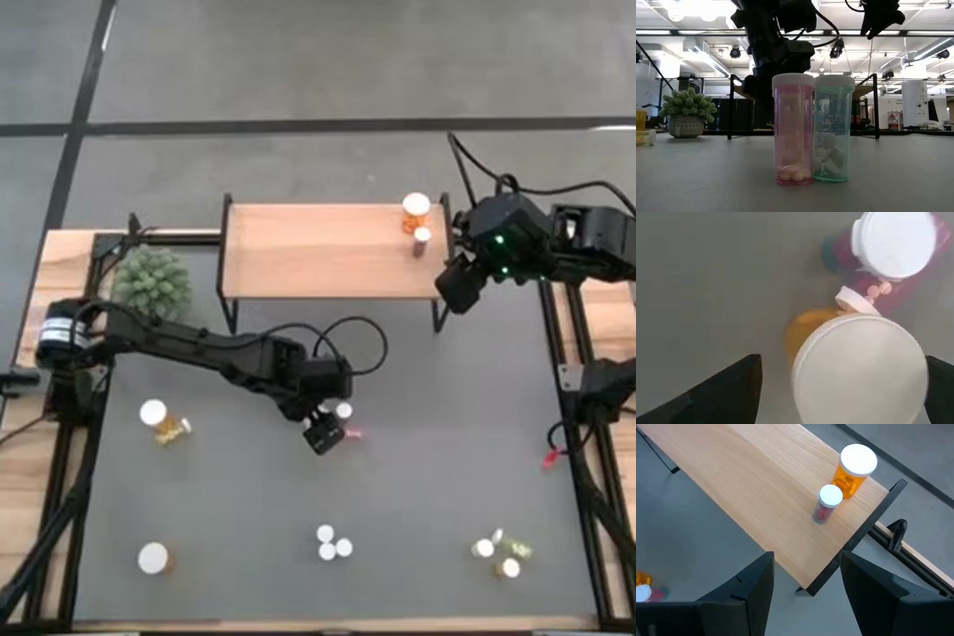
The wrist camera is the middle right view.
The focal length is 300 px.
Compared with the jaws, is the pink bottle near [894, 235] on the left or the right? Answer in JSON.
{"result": "right"}

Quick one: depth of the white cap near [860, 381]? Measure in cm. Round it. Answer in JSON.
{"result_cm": 9}

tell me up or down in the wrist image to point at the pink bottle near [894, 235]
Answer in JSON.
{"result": "up"}

